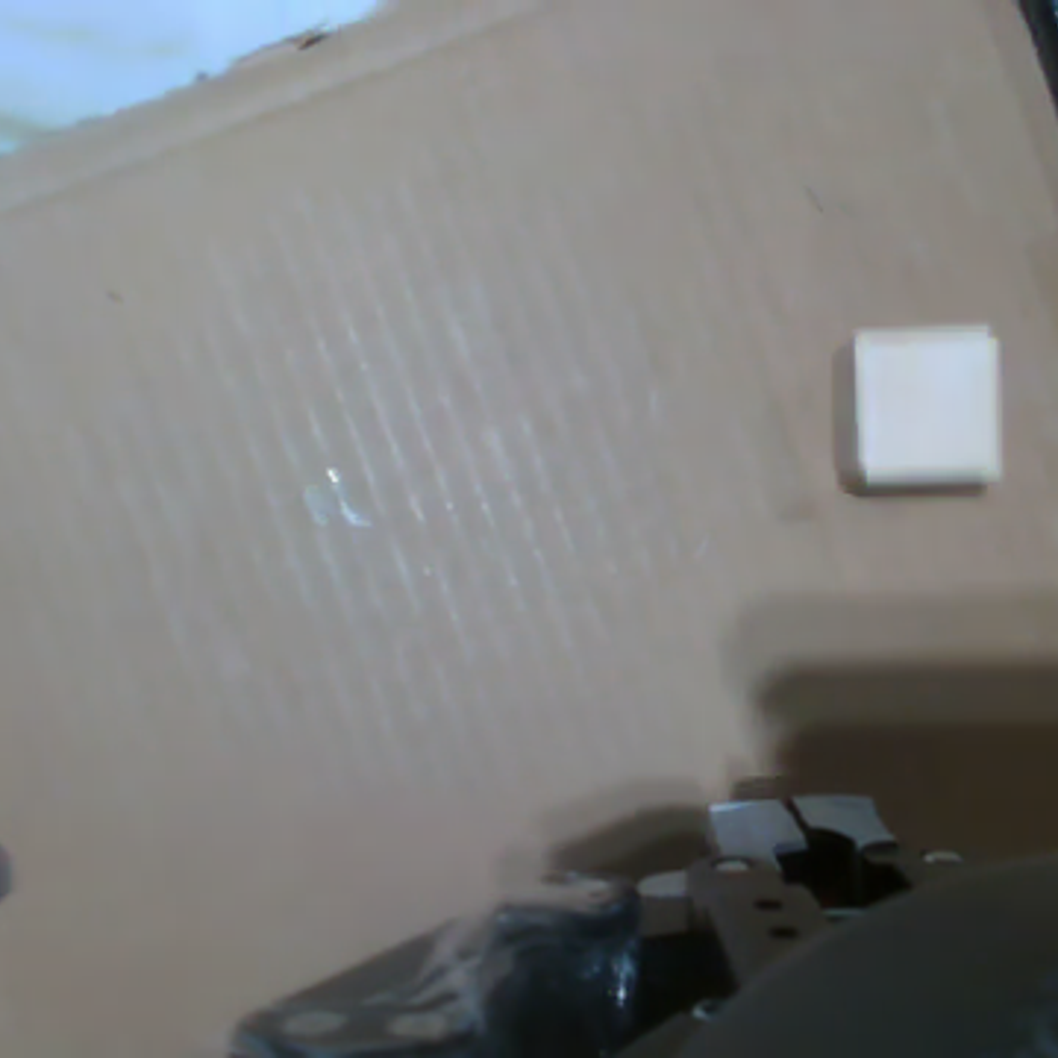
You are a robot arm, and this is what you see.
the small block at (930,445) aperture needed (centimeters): 3.1
